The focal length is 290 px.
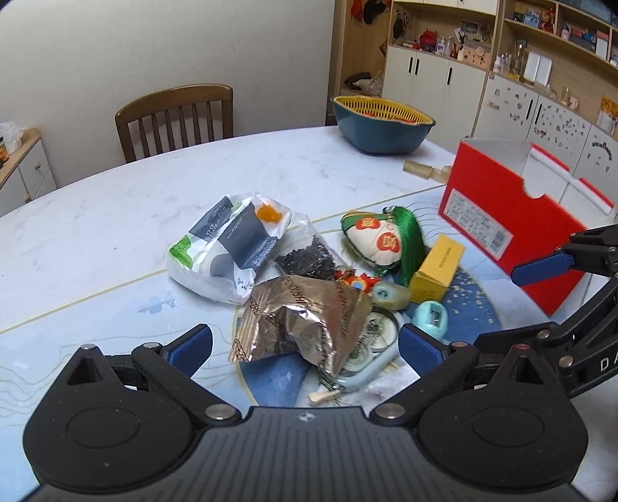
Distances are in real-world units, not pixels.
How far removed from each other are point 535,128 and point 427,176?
172.2cm

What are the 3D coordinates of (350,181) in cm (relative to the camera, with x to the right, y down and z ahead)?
(6.5, -11.2, 41.1)

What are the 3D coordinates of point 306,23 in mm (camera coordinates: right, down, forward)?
(2, -1035, 970)

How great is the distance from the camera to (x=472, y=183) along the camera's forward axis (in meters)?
0.30

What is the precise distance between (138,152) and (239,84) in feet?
1.64

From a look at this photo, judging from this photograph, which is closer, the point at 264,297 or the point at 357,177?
the point at 264,297

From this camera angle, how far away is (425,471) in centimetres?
3.9

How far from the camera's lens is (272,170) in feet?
1.39

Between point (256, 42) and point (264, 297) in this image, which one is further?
point (256, 42)

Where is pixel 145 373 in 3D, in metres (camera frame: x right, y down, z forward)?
(-0.050, 0.036, 0.075)

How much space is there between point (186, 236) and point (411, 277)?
8.14 inches

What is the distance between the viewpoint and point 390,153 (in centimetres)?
48.8

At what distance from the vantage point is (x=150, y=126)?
0.90 m

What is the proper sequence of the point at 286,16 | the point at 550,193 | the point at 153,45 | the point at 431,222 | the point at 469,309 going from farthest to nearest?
1. the point at 286,16
2. the point at 153,45
3. the point at 550,193
4. the point at 431,222
5. the point at 469,309

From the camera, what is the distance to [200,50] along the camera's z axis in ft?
2.78

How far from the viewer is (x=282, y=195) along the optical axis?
0.37 metres

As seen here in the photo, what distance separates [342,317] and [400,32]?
2.88m

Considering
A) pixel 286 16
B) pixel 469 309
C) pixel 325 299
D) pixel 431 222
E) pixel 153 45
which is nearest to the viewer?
pixel 325 299

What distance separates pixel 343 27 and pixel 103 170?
2742 millimetres

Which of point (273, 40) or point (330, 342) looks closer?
point (330, 342)

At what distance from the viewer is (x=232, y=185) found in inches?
15.22

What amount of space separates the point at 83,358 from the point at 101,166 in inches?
46.87

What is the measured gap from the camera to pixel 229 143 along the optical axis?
1.636ft
